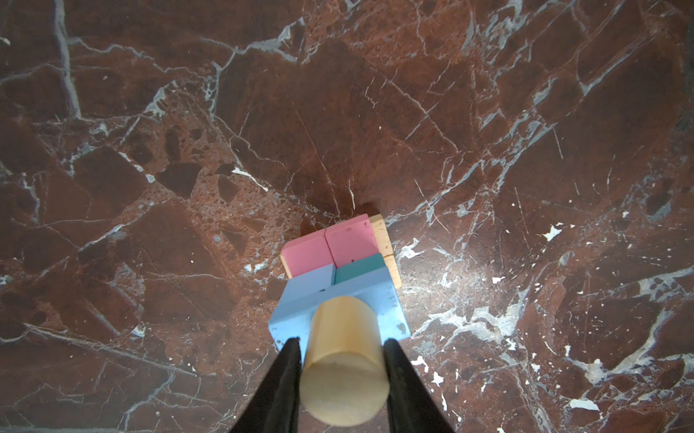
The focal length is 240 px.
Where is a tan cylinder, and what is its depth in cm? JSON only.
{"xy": [343, 386], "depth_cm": 8.0}
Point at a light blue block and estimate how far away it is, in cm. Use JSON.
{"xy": [372, 287], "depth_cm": 10.8}
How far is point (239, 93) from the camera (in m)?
0.158
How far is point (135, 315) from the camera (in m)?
0.195
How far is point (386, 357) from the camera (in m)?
0.084
